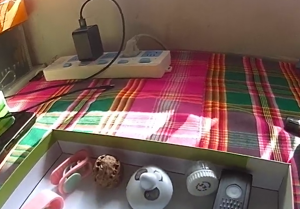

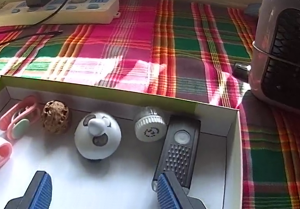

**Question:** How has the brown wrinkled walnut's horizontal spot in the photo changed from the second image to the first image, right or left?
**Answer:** right

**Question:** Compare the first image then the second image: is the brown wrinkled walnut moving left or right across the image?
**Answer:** left

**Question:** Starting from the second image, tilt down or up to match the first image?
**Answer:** up

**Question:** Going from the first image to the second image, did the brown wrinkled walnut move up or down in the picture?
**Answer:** up

